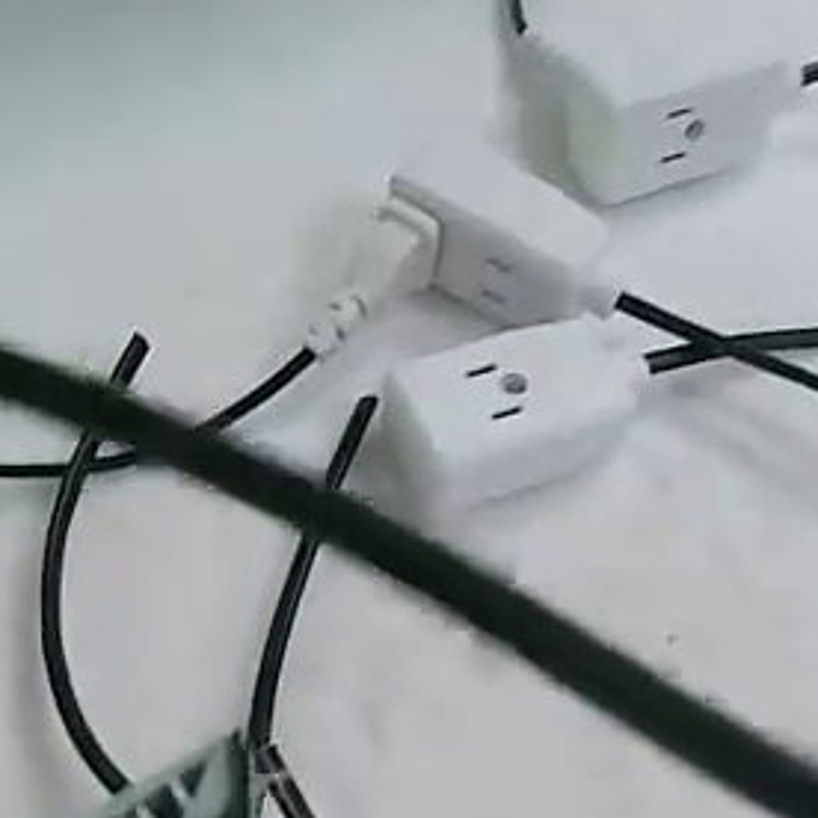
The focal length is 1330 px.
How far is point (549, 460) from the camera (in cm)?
28.3
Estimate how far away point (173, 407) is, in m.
0.31
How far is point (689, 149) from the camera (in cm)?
33.1
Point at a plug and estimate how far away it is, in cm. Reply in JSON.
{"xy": [499, 416], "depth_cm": 28.0}
